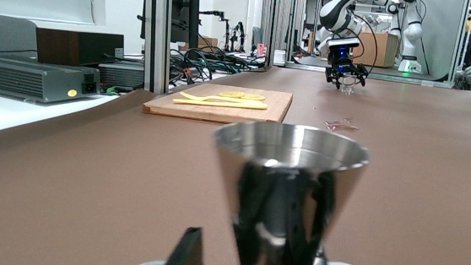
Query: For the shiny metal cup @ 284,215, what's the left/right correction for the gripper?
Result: Roughly 1.4 centimeters right for the shiny metal cup @ 284,215.
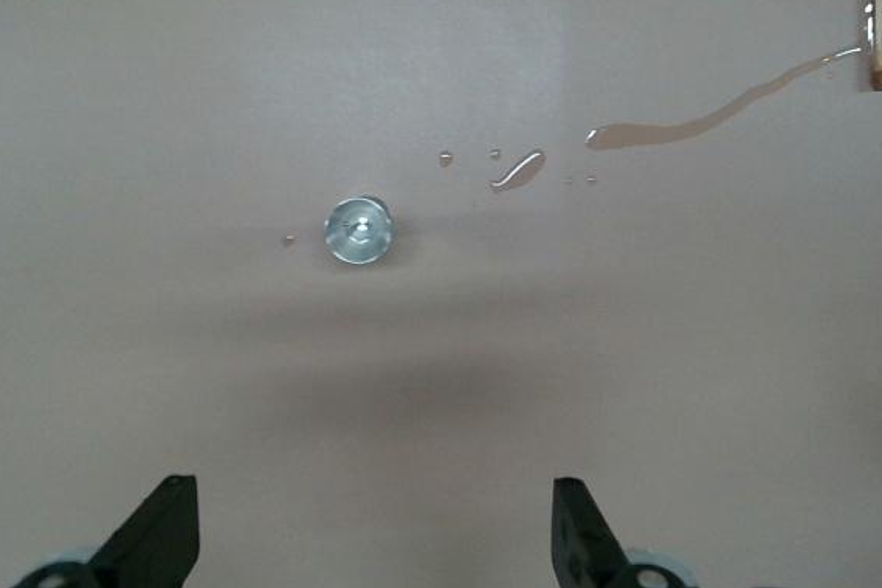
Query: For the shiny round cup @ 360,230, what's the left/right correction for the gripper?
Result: Roughly 4.1 centimeters left for the shiny round cup @ 360,230.
